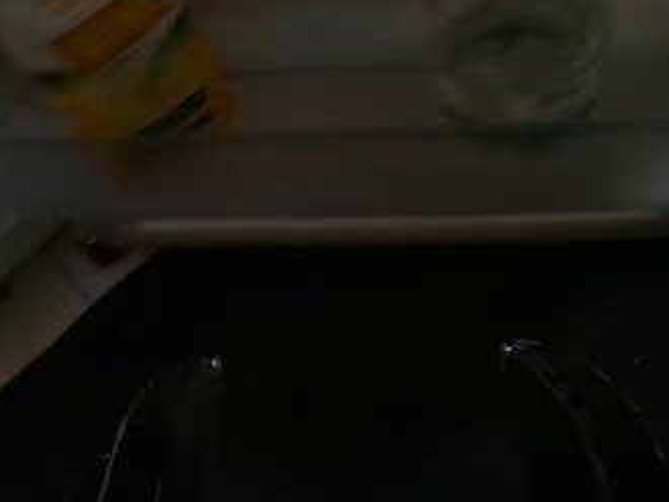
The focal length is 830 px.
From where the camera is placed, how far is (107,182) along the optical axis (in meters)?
0.40

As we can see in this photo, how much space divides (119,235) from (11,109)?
0.29 metres

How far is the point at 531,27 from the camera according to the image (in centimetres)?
29.0

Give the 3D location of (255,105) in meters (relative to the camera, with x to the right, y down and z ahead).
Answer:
(-0.038, -0.070, 0.389)

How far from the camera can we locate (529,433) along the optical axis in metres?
0.10

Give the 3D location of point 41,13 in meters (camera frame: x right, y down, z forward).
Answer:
(-0.099, -0.080, 0.267)

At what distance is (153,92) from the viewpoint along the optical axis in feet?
1.09

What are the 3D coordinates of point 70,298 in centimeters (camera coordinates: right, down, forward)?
(-24.0, 4.4, 73.0)

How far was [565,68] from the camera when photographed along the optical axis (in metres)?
0.30

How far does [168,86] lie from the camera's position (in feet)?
1.10

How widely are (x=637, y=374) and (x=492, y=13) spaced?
0.45m

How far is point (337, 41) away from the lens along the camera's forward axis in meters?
0.39

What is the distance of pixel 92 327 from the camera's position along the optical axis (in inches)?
28.38

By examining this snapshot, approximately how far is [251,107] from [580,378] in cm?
31.3

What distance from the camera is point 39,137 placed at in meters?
0.40
